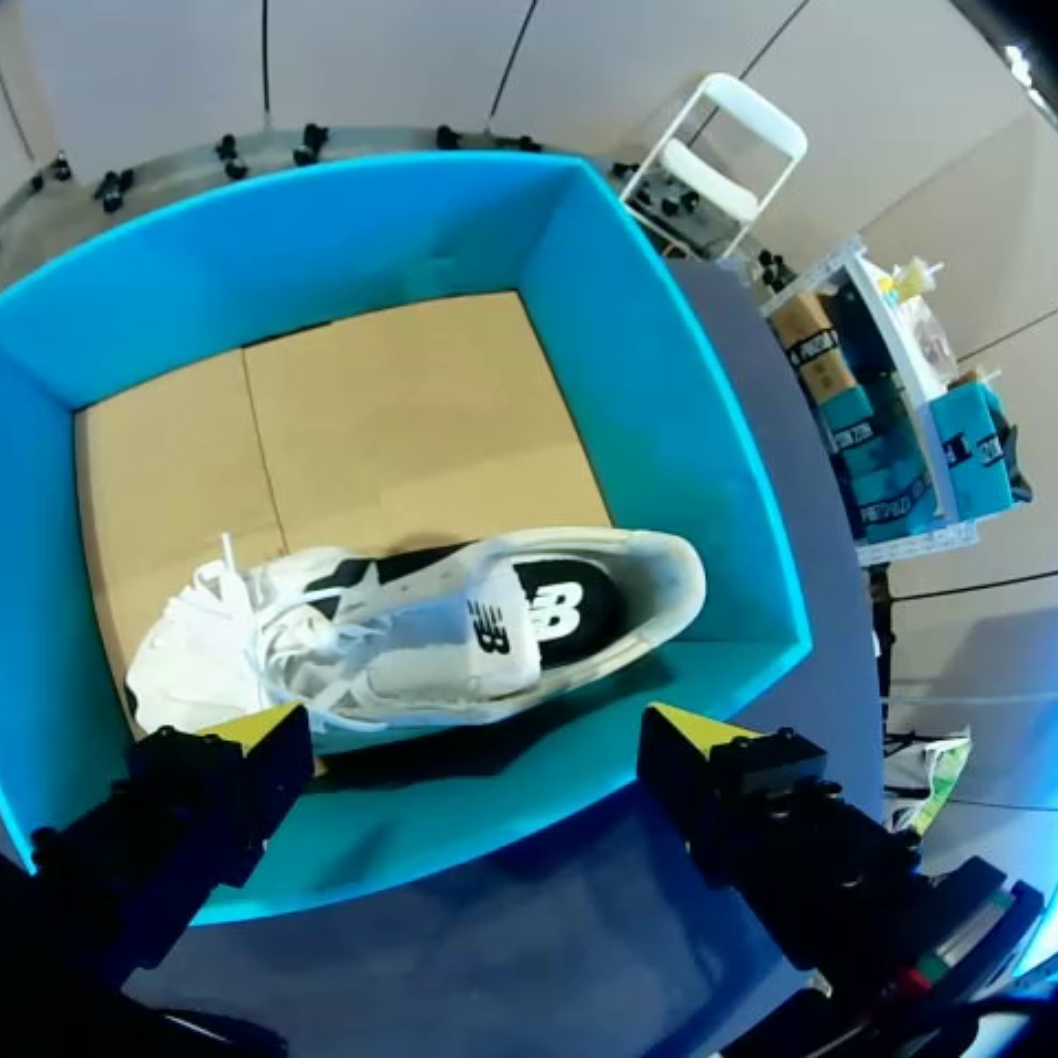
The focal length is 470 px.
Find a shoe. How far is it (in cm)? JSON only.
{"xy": [411, 644], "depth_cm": 18.0}
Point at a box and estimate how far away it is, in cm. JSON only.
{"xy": [278, 254], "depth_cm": 20.6}
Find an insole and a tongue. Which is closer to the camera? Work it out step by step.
Insole: at (576, 605), depth ≈ 25.1 cm
Tongue: at (463, 644), depth ≈ 17.9 cm
Compare the depths: 17.9 < 25.1
Answer: tongue
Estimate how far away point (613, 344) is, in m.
0.253
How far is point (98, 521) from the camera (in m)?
0.232
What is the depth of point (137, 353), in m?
0.222
